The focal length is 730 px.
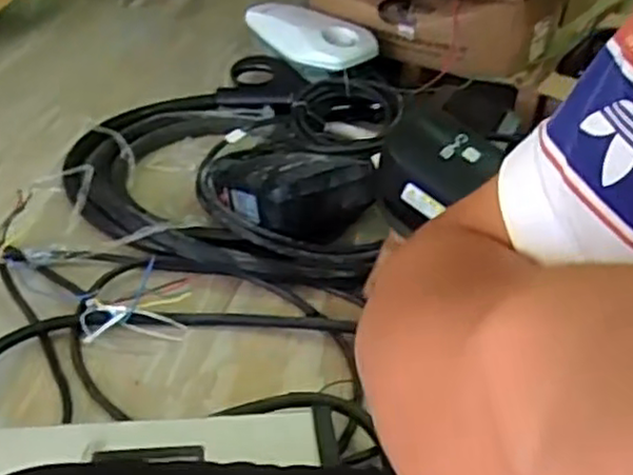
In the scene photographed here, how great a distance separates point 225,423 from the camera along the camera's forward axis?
0.841 meters

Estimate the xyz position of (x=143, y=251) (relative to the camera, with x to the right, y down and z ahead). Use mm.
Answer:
(-316, 26, 1341)

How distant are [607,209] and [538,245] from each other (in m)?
0.028

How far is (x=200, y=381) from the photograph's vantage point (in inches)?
42.88

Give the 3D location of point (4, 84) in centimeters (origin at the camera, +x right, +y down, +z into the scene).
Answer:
(-75.0, -36.7, 178.1)

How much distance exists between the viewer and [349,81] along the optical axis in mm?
1727

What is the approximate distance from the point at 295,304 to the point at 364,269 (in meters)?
0.143

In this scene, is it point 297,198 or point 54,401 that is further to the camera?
point 297,198

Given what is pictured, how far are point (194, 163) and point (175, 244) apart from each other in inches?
15.70

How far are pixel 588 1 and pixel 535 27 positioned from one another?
33.41 inches

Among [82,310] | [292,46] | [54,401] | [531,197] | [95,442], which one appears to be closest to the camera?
[531,197]

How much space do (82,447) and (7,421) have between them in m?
0.256

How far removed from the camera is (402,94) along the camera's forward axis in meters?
1.736

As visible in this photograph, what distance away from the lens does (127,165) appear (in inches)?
62.36

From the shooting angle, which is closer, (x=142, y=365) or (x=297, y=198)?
(x=142, y=365)

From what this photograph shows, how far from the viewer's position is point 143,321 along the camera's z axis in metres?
1.185

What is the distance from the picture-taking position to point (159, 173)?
5.231 feet

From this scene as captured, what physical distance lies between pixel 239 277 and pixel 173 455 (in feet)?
1.700

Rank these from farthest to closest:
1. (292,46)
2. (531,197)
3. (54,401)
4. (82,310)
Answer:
1. (292,46)
2. (82,310)
3. (54,401)
4. (531,197)

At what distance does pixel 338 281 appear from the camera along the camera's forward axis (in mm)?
1301

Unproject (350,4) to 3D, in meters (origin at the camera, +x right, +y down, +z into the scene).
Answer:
(0.088, -0.595, 1.873)

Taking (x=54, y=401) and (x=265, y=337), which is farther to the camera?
(x=265, y=337)

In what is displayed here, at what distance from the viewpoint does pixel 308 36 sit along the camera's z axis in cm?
186.1
